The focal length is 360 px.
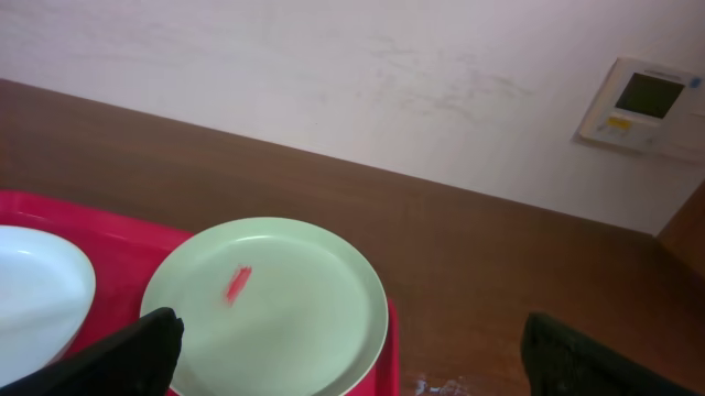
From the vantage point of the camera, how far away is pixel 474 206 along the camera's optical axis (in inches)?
23.29

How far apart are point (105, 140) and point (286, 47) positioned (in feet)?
0.969

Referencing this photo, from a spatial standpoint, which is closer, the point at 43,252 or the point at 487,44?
the point at 43,252

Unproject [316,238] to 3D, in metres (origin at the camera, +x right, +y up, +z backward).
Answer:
(-0.032, -0.041, -0.355)

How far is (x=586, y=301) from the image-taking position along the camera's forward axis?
16.96 inches

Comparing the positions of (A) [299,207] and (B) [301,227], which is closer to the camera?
(B) [301,227]

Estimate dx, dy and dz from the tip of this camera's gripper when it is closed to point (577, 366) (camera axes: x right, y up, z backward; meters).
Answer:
(0.047, 0.000, 0.023)

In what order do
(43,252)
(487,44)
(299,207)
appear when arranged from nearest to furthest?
(43,252) < (299,207) < (487,44)

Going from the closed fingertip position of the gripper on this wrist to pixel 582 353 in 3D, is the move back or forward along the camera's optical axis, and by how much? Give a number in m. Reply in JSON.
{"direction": "back", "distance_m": 0.024}

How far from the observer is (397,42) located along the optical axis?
53.4 centimetres

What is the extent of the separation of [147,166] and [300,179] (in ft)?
0.670

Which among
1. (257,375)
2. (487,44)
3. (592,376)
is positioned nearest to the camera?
(592,376)

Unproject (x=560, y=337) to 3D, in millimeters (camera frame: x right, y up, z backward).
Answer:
(46, -31, -78)

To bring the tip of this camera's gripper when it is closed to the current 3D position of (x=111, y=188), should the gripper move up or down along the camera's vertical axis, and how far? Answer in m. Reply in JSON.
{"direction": "up", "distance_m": 0.044}

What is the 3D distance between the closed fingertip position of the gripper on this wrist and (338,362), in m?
0.196

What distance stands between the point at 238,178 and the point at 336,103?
0.206m

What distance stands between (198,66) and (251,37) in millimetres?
102

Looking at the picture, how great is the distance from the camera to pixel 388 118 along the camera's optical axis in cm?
59.2

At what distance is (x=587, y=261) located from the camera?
0.519 meters

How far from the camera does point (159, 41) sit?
0.556 meters

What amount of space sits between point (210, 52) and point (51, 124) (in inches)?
9.79

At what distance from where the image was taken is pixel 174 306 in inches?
10.74

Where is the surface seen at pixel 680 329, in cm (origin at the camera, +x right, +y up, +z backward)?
(39.9, -16.0, -42.8)

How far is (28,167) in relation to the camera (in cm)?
40.8

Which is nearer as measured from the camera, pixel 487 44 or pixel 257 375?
pixel 257 375

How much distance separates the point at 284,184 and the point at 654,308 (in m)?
0.513

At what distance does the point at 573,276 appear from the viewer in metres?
0.473
